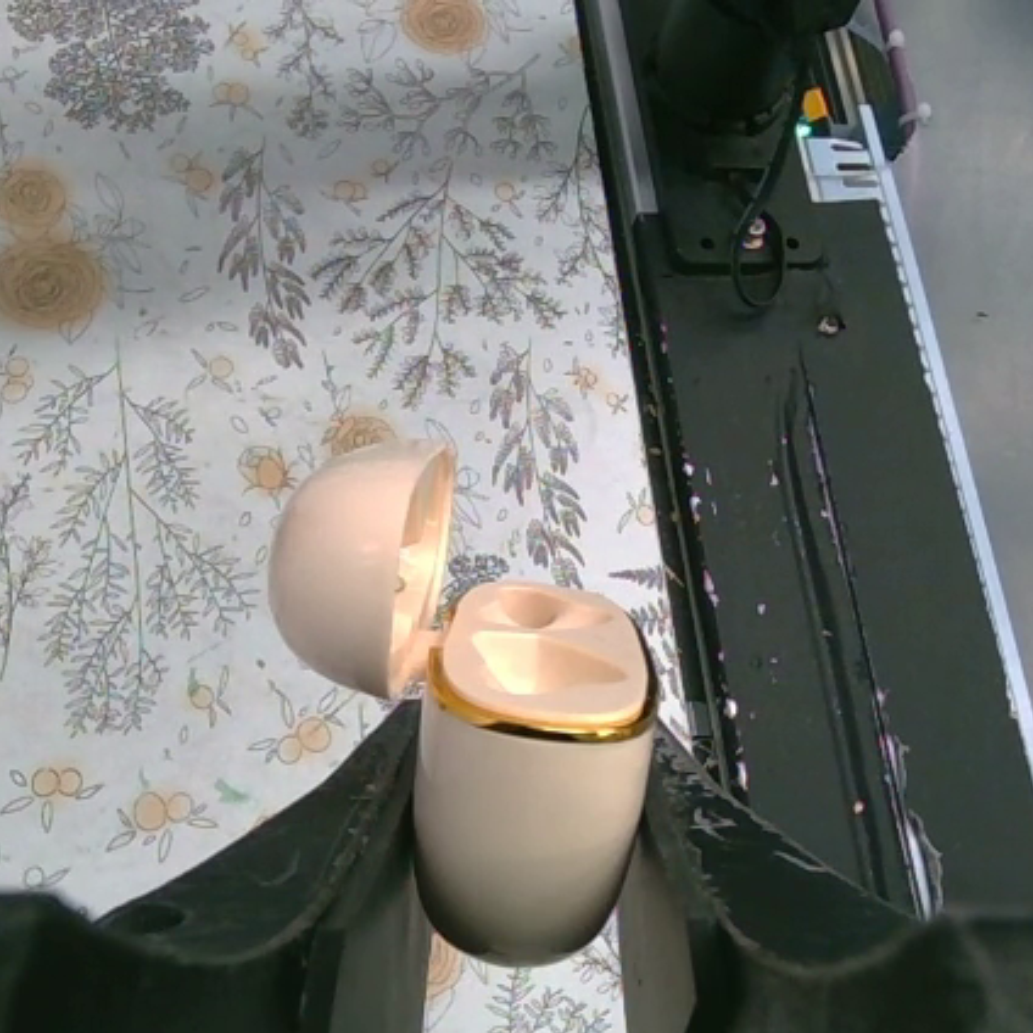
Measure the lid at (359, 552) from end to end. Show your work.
Real size ≈ 2.2 cm
Edge pixels: (341, 682), (374, 446)
Size in the image = √((374 - 341)² + (682 - 446)²) = 238 px
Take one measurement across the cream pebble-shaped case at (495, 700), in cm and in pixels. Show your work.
Real size ≈ 5.1 cm
Edge pixels: (363, 449), (608, 915)
Size in the image = √((608 - 363)² + (915 - 449)²) = 526 px
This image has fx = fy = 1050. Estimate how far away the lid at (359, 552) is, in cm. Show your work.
Distance from the camera = focal length · real size / size in the image = 1050 · 2.2 / 238 = 9.7 cm
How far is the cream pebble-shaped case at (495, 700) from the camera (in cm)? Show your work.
Distance from the camera = focal length · real size / size in the image = 1050 · 5.1 / 526 = 10.2 cm
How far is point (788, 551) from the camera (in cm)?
42.8
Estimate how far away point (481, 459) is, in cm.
42.0
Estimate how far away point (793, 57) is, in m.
0.435
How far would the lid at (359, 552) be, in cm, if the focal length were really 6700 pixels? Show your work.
Distance from the camera = focal length · real size / size in the image = 6700 · 2.2 / 238 = 61.9 cm
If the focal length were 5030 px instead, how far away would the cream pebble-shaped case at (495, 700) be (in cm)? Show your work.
Distance from the camera = focal length · real size / size in the image = 5030 · 5.1 / 526 = 48.8 cm
